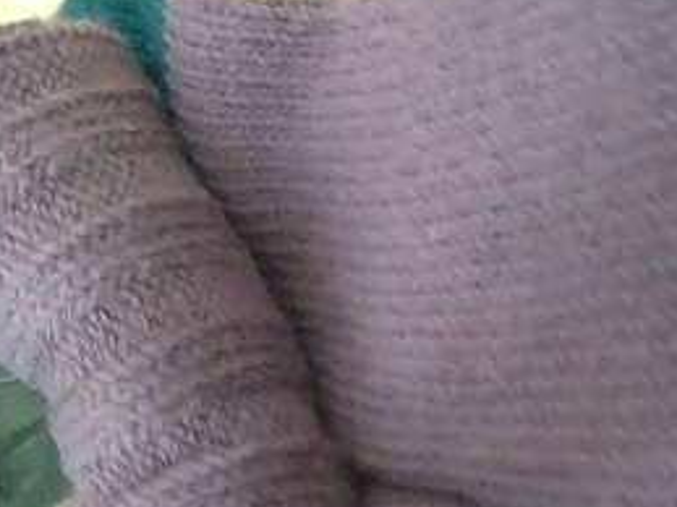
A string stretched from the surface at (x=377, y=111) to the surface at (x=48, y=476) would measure 0.048 m.
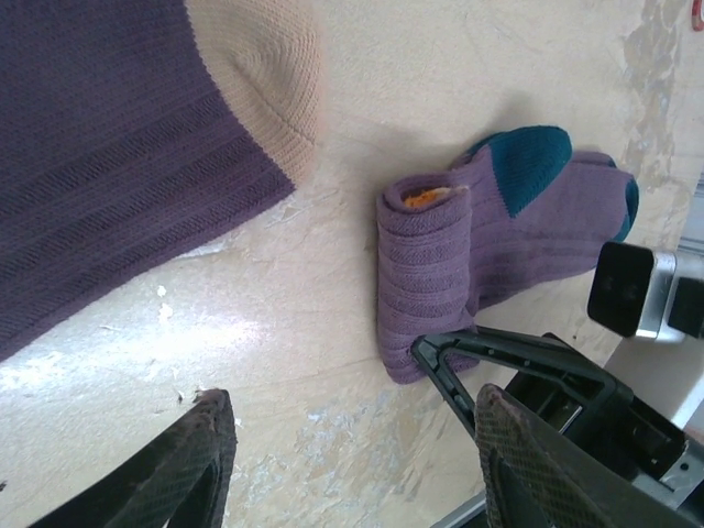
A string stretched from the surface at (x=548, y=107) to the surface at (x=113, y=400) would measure 0.248 m.
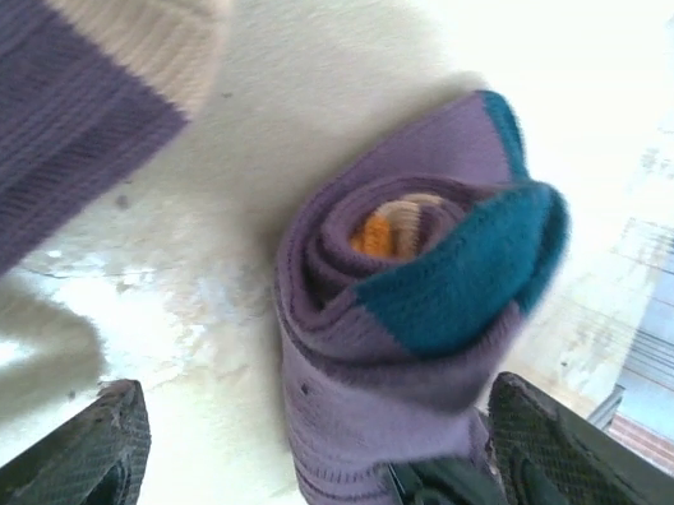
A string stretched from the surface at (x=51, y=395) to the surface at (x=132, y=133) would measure 0.058 m.
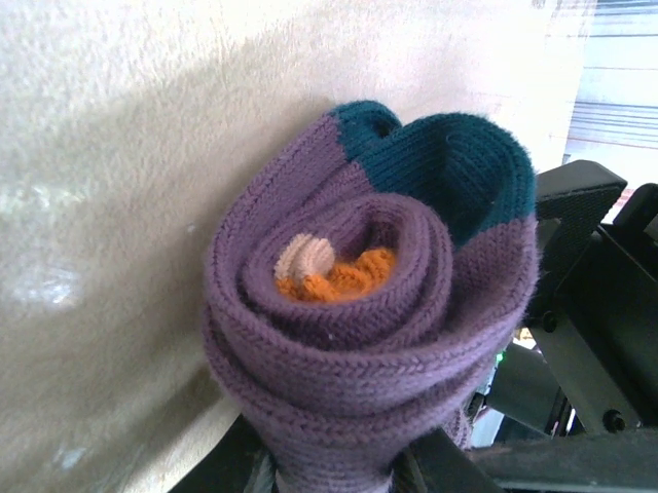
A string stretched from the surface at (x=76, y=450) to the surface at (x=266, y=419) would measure 0.036 m.
